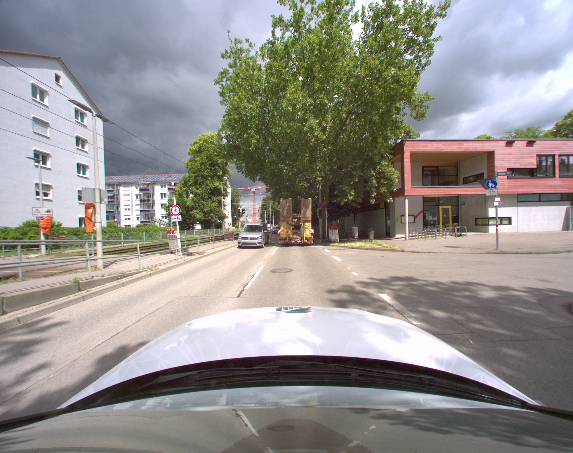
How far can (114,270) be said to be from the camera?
22.4 ft

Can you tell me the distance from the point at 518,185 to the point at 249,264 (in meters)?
22.8

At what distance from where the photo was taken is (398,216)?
67.0 feet

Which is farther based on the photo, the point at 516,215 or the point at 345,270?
the point at 516,215

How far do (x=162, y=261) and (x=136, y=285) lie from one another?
11.4ft

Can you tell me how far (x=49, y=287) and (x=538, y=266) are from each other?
42.0ft

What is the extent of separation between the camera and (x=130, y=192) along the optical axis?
190 ft

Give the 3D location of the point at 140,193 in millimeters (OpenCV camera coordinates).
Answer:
(-40630, -8419, 57952)

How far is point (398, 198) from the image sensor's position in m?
20.4

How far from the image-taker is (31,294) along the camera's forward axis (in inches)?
151

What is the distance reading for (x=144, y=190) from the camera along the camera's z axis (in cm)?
5609

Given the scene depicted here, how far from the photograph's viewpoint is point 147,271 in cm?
664

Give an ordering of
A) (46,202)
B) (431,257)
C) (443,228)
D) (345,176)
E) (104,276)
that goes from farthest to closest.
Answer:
1. (46,202)
2. (443,228)
3. (345,176)
4. (431,257)
5. (104,276)

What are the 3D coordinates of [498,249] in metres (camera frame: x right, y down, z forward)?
(9.65, 1.13, 9.97)

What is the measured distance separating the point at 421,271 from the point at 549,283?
2.59m

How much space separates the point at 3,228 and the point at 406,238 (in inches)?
1081

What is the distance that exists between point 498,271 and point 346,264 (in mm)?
4451

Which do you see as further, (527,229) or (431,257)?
(527,229)

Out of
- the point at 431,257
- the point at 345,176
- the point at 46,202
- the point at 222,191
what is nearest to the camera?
the point at 431,257

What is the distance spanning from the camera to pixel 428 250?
11.1 meters

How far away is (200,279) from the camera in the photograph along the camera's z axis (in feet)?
20.3

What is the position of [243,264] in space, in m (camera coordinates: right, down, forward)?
(-1.87, 1.53, 8.49)

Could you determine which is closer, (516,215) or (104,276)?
(104,276)
